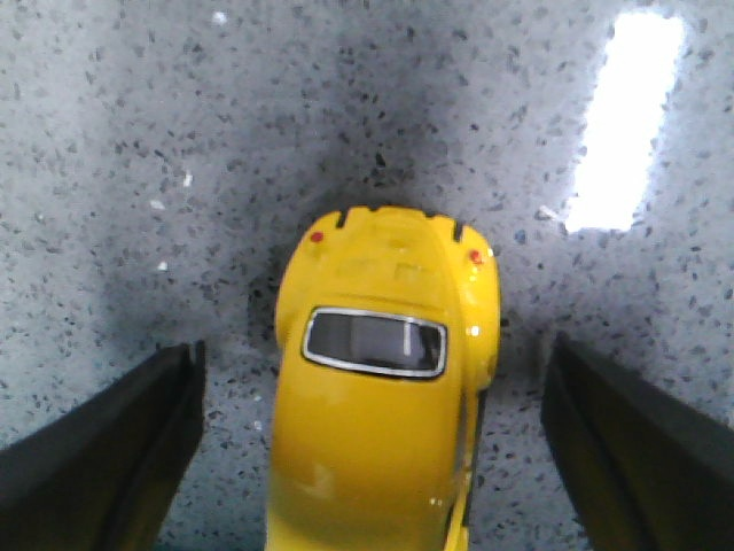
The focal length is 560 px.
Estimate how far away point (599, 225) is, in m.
0.118
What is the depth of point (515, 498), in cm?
13.6
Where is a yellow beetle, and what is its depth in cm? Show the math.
Pixel: (388, 309)
Edges: (278, 376), (486, 385)
Size in the image = sqrt((486 - 278)^2 + (385 - 376)^2) = 208 px
True size: about 4.0 cm
Depth = focal length * true size / size in the image = 560 * 4.0 / 208 = 10.8 cm
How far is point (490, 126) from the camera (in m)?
0.118
